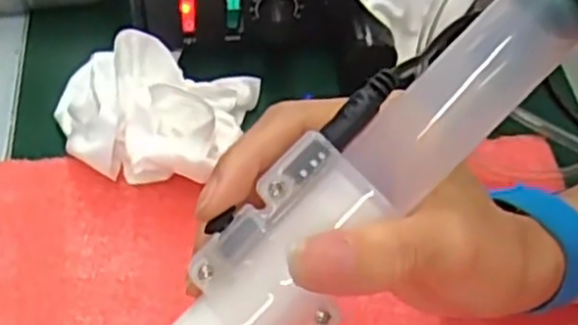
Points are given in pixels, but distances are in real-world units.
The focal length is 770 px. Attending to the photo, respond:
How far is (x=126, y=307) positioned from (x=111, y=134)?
0.245 feet

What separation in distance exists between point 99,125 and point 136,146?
0.022 meters

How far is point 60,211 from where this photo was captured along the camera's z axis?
13.50 inches

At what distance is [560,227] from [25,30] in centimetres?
30.3

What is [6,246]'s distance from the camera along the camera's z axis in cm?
32.9

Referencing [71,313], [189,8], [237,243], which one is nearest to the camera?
[237,243]

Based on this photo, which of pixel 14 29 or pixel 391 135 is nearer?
pixel 391 135

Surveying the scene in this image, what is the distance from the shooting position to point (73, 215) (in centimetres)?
34.2

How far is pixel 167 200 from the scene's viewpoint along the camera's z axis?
1.162 ft

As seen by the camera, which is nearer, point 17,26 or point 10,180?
point 10,180

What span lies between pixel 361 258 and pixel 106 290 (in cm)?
15.8

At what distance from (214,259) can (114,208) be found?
0.477 ft

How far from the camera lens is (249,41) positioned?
416mm

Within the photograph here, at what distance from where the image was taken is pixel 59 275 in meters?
0.322

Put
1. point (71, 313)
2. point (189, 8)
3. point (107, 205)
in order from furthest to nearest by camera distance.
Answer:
point (189, 8)
point (107, 205)
point (71, 313)

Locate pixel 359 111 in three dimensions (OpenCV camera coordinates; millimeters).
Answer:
(19, -14, 216)

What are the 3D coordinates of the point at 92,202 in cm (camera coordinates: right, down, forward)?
(-9.0, 1.8, 34.8)

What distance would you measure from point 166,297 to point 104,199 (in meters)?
0.059

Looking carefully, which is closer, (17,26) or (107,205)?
(107,205)

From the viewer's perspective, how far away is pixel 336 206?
21.0 cm

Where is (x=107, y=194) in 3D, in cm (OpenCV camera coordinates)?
(-8.4, 1.5, 35.1)

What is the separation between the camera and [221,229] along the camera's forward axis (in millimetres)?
216

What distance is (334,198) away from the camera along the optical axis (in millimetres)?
211
